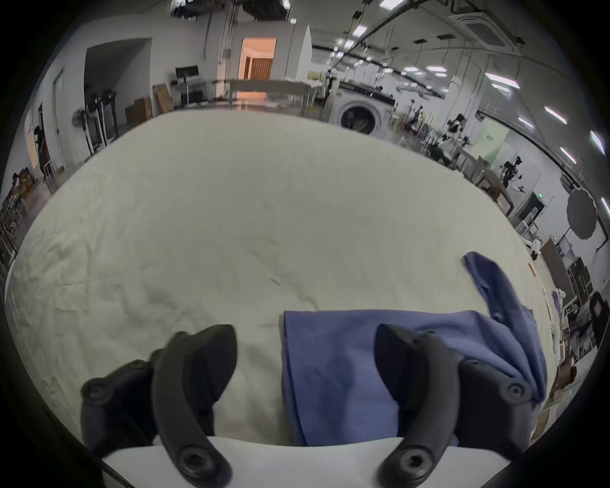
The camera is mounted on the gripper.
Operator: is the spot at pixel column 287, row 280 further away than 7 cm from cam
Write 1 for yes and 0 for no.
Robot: 1
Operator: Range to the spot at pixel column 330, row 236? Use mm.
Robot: Its depth is about 202 mm.
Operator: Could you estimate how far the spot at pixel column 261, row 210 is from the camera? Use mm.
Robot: That's 208 mm.
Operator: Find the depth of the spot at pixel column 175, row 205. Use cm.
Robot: 18.6 cm.
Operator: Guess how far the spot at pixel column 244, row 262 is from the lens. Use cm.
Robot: Somewhere near 15.9 cm.
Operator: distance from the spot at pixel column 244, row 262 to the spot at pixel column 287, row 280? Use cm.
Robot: I'd say 4.3 cm.
